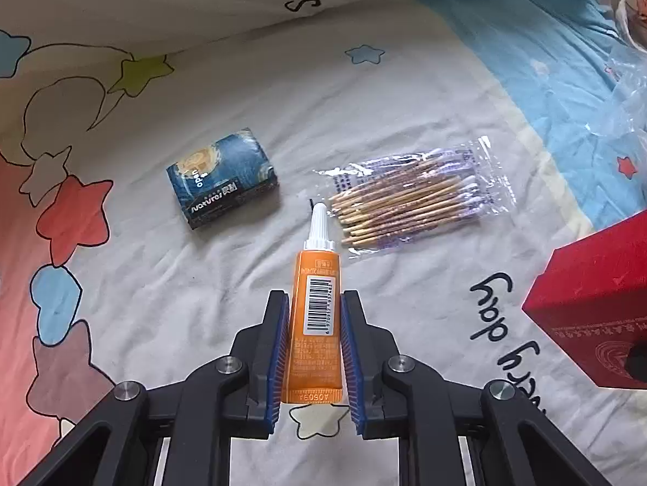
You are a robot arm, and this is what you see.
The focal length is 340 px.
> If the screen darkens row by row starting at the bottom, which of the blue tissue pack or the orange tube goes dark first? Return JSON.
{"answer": "the orange tube"}
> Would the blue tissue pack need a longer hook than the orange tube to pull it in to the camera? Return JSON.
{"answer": "yes"}
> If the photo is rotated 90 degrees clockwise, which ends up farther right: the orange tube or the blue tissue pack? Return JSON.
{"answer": "the blue tissue pack"}
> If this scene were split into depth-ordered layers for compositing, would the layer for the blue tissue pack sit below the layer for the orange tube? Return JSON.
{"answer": "yes"}
